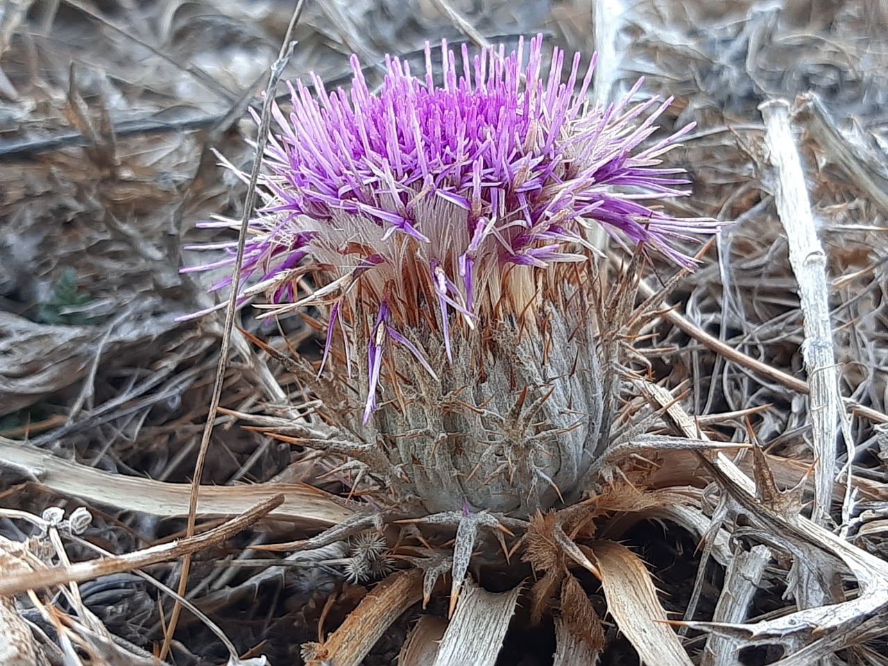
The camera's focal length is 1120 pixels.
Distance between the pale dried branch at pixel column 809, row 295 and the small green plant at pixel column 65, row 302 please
~125mm

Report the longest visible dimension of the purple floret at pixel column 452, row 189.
~64mm

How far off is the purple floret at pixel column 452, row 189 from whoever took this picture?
~136mm

